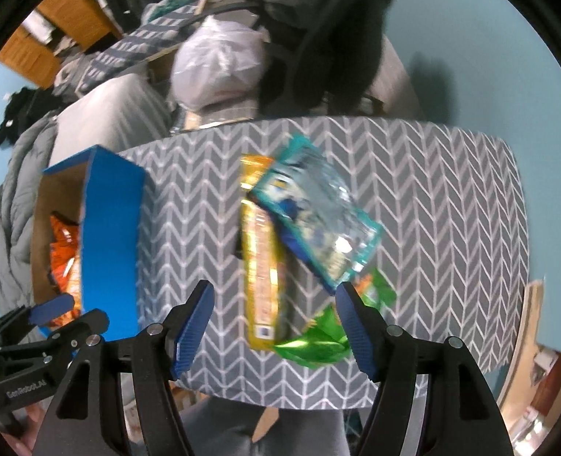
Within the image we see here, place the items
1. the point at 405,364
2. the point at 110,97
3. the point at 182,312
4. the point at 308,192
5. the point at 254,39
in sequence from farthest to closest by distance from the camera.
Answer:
the point at 110,97, the point at 254,39, the point at 308,192, the point at 182,312, the point at 405,364

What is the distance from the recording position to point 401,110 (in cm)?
66.2

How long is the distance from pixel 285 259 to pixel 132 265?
227 mm

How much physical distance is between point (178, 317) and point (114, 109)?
1.107 metres

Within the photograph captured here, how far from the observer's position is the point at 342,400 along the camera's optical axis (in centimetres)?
22.2

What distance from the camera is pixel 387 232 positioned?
0.244 metres

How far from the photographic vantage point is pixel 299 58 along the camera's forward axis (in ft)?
0.843

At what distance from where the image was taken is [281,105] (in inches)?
20.37

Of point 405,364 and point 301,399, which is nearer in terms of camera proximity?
point 405,364

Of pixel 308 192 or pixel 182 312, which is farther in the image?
pixel 308 192

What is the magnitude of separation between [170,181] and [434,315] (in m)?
0.402

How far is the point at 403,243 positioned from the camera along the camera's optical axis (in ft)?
0.786

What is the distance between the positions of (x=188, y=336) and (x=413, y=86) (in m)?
0.823

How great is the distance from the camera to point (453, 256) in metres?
0.225

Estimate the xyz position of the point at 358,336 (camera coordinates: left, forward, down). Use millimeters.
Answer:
(-32, 80, 44)

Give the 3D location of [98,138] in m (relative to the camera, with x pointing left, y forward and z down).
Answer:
(0.778, 0.675, -0.386)

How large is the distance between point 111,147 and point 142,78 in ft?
1.594

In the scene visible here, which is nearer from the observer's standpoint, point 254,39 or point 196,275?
point 196,275

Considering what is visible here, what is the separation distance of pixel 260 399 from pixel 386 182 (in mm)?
323

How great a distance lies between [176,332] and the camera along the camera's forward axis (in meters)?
0.073

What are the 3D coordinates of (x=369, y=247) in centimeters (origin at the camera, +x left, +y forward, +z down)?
(-10.0, 24.0, 2.2)

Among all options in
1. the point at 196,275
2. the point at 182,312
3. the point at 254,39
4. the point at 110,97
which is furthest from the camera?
the point at 110,97

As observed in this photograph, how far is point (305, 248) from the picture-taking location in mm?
217
